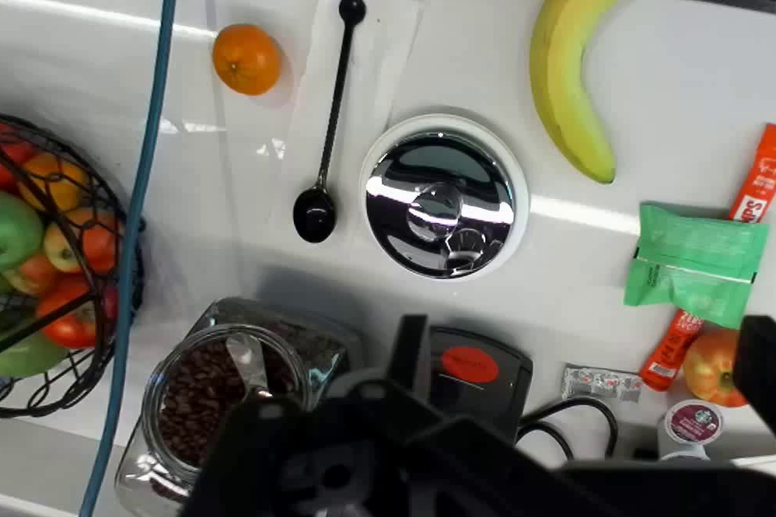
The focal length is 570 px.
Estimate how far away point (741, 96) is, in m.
0.432
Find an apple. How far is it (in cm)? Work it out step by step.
Position in the image: (707, 372)
Edge pixels: (707, 330), (714, 402)
Size in the image = sqrt((714 - 707)**2 + (402 - 330)**2) = 72 px
Actual size ~ 6.1 cm
Distance = focal length * actual size / size in the image = 570 * 6.1 / 72 = 48.3 cm
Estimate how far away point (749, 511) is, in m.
0.087
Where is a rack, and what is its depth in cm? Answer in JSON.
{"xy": [32, 331], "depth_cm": 43.3}
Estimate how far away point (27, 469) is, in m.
0.644
